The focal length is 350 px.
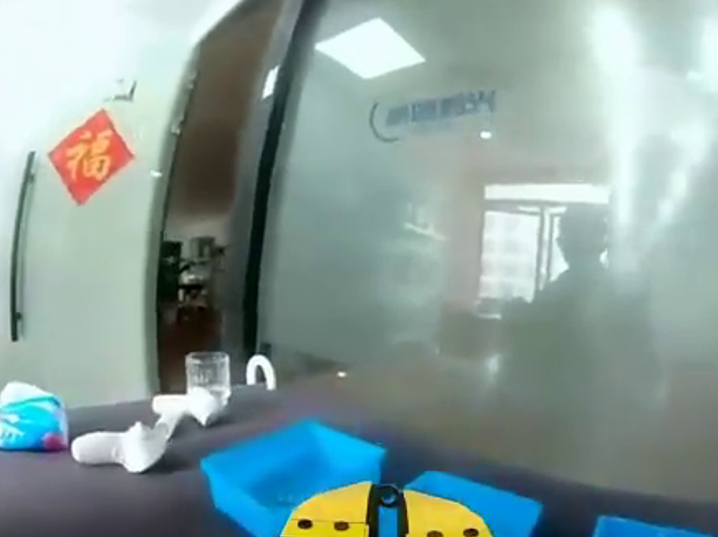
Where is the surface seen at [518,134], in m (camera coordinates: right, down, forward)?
(0.216, -0.197, 0.433)

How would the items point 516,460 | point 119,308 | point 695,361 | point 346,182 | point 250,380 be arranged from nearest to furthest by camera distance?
point 695,361 < point 516,460 < point 346,182 < point 250,380 < point 119,308

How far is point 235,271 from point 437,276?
498 millimetres

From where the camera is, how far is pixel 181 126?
1.46 meters

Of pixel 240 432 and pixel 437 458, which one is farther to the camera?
pixel 240 432

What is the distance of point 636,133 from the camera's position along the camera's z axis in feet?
1.05

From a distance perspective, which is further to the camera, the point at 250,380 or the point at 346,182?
the point at 250,380

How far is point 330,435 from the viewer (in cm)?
37.6

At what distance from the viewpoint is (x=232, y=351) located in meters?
0.79

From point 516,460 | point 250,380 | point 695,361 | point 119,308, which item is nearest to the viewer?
point 695,361

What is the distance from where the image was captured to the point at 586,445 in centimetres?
33.5

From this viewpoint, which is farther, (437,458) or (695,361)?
(437,458)

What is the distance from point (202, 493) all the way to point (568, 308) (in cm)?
47.7

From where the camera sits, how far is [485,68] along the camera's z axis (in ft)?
1.54

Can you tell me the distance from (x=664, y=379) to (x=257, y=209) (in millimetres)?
821

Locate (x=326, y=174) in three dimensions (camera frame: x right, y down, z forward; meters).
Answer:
(-0.067, -0.191, 0.689)

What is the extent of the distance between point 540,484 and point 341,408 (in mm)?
355

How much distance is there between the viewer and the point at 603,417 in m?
0.33

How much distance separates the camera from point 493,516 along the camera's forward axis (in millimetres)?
234

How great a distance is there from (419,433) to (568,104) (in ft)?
1.76

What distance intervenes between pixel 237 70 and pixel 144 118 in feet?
1.83

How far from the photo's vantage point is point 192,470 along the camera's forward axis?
0.33 m

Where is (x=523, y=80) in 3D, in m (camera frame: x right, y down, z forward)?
(0.231, -0.293, 0.427)
